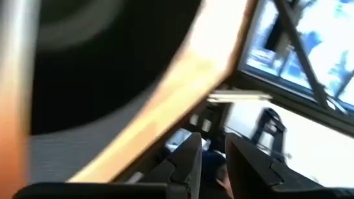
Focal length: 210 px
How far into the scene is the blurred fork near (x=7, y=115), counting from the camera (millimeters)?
The camera is 114 mm from the blurred fork near (x=7, y=115).
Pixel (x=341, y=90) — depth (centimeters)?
About 213.4 cm.
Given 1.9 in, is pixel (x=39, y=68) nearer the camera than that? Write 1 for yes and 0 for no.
0
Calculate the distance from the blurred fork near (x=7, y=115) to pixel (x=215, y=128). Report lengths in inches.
They're about 21.3 in apart.
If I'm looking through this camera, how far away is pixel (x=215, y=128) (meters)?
The depth is 0.608 m.
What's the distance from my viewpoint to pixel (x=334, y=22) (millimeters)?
I'd estimate 2000 mm.
